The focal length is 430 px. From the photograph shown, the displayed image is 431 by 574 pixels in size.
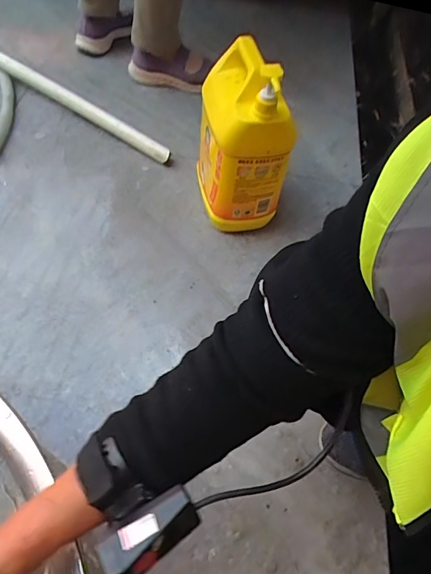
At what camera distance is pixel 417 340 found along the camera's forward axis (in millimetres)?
234

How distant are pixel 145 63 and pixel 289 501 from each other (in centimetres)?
99.0

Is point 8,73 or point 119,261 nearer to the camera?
point 119,261

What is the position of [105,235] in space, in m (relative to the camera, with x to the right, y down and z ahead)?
(-0.211, -0.099, 0.828)

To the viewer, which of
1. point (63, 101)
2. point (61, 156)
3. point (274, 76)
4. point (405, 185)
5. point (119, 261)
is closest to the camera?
point (405, 185)

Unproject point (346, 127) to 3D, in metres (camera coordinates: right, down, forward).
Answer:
(0.360, -0.440, 1.197)

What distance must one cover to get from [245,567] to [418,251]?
506 mm

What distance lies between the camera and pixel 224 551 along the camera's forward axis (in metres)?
0.556

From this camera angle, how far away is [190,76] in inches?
41.25

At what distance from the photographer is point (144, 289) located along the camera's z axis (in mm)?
751

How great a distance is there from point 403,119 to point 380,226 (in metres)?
1.059

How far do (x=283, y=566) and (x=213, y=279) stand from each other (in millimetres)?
445

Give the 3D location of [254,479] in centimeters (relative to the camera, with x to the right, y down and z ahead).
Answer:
(5.5, 26.9, 60.6)

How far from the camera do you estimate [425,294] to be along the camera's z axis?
0.675 feet

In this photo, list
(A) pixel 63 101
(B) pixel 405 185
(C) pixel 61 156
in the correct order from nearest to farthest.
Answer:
(B) pixel 405 185
(C) pixel 61 156
(A) pixel 63 101

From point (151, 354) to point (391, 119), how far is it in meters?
0.881

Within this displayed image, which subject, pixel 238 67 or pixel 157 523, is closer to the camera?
pixel 157 523

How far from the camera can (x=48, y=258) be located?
2.586 feet

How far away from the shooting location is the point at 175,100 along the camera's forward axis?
1.067 m

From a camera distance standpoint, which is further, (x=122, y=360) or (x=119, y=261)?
(x=119, y=261)

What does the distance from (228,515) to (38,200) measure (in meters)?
0.651

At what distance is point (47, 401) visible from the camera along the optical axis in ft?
2.107

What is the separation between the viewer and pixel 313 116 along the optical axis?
1.114 metres
